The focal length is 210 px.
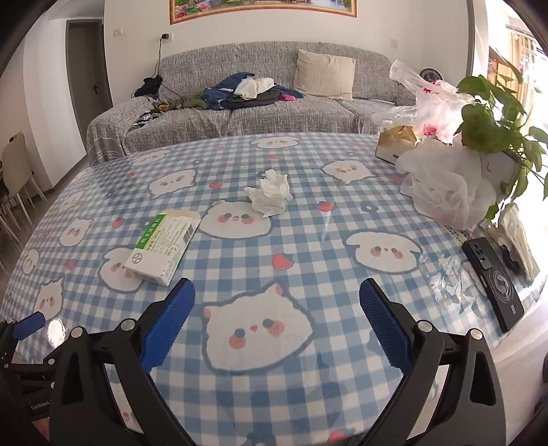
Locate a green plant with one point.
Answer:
[493,124]

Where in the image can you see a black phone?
(494, 286)

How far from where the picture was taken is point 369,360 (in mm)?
150

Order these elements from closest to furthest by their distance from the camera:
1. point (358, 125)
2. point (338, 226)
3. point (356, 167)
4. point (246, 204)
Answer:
point (338, 226)
point (246, 204)
point (356, 167)
point (358, 125)

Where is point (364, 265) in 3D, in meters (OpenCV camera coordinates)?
(0.100, 0.049, 0.229)

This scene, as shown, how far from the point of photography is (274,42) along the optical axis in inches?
45.90

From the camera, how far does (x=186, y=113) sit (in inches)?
39.03

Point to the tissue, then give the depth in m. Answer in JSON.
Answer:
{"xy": [270, 197], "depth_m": 0.277}

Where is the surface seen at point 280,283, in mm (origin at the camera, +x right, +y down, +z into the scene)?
(1, 63, 217)

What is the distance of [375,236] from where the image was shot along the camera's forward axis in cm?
26.3

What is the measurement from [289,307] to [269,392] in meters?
0.087

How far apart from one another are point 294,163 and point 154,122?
3.375ft

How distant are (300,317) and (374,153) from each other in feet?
1.425

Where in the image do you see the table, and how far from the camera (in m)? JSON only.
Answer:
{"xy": [301, 213], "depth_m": 0.297}

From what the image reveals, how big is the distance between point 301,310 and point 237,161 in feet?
1.079

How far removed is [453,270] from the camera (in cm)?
21.1

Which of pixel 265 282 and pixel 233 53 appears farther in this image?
pixel 233 53

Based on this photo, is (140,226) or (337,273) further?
(140,226)

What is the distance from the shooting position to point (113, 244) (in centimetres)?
25.0

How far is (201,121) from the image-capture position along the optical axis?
0.913m

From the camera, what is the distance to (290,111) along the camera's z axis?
94.6 centimetres

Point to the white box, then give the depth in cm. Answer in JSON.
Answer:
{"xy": [162, 248], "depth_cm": 21.8}

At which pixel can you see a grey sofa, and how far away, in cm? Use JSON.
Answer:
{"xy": [260, 113], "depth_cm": 92.9}
